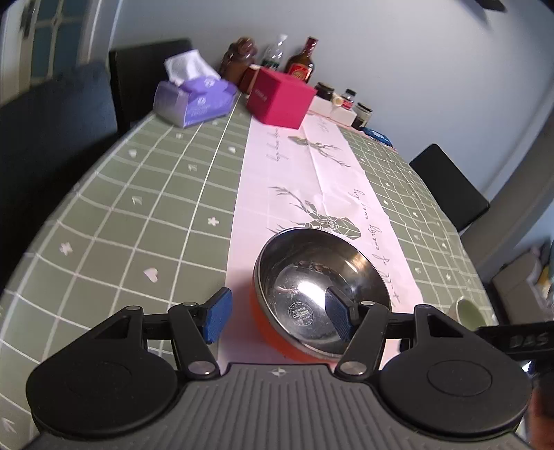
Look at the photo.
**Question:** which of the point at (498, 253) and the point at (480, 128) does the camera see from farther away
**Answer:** the point at (498, 253)

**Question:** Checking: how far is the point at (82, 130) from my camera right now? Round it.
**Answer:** roughly 28 cm

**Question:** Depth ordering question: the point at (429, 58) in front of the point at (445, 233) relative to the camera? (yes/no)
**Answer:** no

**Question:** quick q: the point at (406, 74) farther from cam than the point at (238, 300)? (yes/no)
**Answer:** yes

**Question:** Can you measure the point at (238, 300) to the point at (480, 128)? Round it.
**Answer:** roughly 139 cm

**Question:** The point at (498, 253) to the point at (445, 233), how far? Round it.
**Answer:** roughly 212 cm

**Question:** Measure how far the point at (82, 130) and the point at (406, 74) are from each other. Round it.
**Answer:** roughly 107 cm

